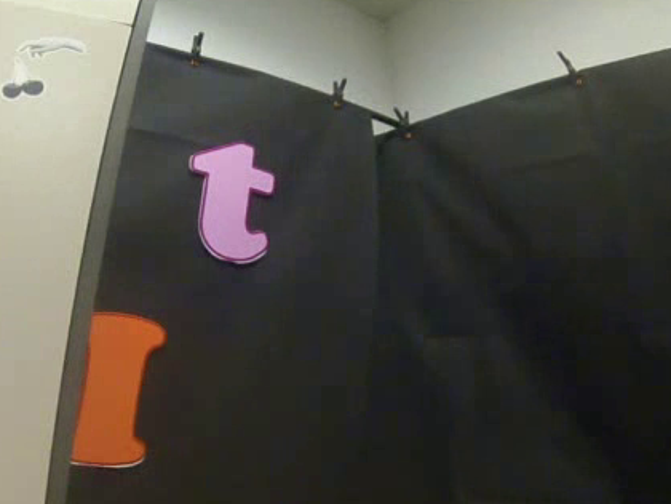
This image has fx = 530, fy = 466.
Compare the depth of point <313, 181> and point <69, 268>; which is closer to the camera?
Point <69, 268>

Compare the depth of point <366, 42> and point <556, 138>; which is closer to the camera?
Point <556, 138>

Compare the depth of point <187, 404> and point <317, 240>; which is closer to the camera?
Point <187, 404>

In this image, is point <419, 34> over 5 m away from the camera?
Nope

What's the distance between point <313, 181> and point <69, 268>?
About 0.874 m

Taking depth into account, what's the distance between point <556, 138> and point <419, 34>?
About 1.405 m

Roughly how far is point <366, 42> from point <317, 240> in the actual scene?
About 1.620 m

